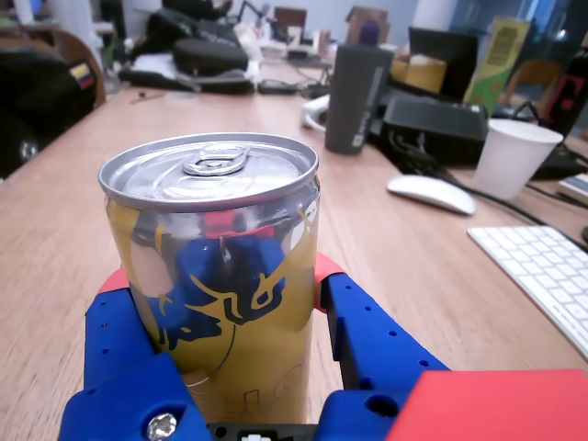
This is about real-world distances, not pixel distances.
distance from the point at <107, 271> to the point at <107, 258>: 0.7 inches
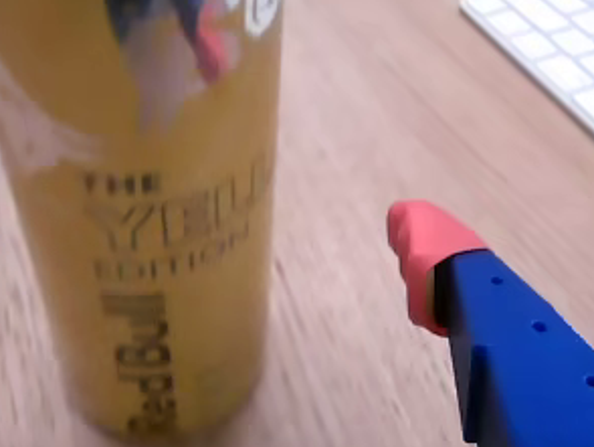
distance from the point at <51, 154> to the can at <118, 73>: 0.9 inches
